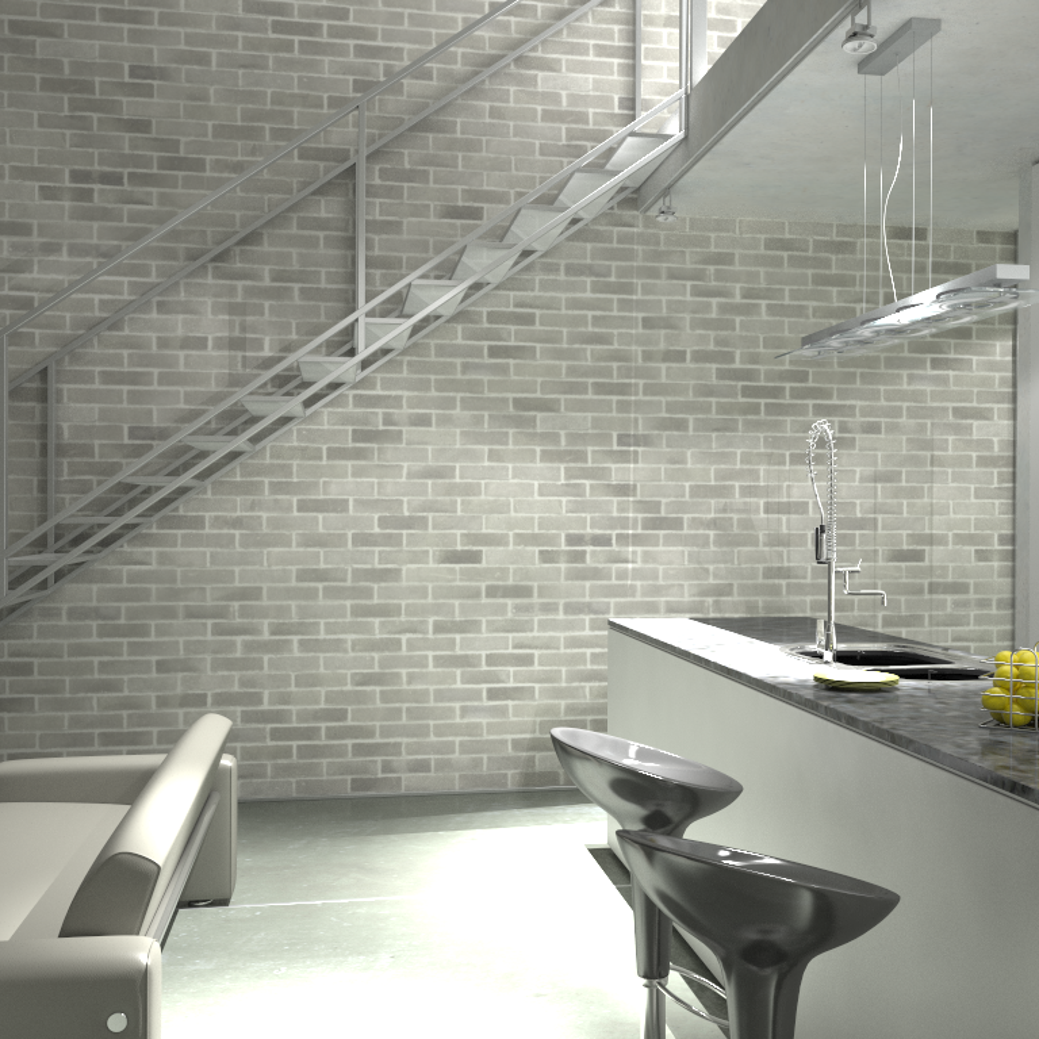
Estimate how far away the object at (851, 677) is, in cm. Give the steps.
Edge pixels: (813, 677), (899, 680)
Actual size ≈ 22.3 cm
Size in pixels = √((899 − 813)² + (680 − 677)²) = 86 px
Focal length ≈ 1200 px
Distance from the camera = focal length × actual size ÷ size in pixels = 1200 × 22.3 ÷ 86 = 311.2 cm
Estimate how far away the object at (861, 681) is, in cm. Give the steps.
Edge pixels: (814, 680), (899, 680)
Actual size ≈ 22.1 cm
Size in pixels = 899 − 814 = 85 px
Distance from the camera = focal length × actual size ÷ size in pixels = 1200 × 22.1 ÷ 85 = 312.0 cm
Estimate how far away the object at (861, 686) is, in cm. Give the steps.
Edge pixels: (816, 683), (896, 686)
Actual size ≈ 20.9 cm
Size in pixels = √((896 − 816)² + (686 − 683)²) = 80 px
Distance from the camera = focal length × actual size ÷ size in pixels = 1200 × 20.9 ÷ 80 = 313.5 cm
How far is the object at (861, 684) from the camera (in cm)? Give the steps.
Edge pixels: (814, 681), (896, 686)
Actual size ≈ 21.4 cm
Size in pixels = √((896 − 814)² + (686 − 681)²) = 82 px
Distance from the camera = focal length × actual size ÷ size in pixels = 1200 × 21.4 ÷ 82 = 313.2 cm
